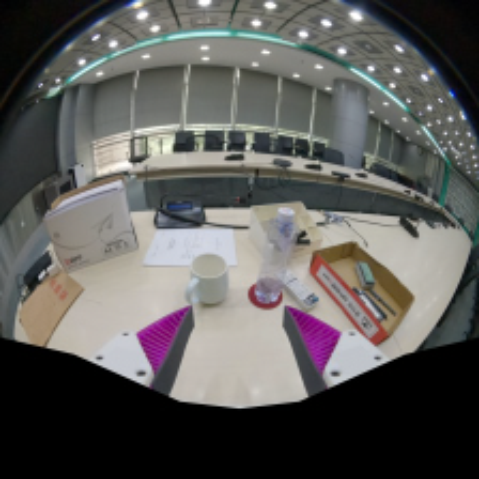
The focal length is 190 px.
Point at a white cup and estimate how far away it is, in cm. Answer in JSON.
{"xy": [210, 281], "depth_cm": 37.7}
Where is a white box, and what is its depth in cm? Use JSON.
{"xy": [88, 225], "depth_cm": 41.8}
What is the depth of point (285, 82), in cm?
402.2
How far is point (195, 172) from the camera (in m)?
1.68
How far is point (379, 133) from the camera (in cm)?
531.0
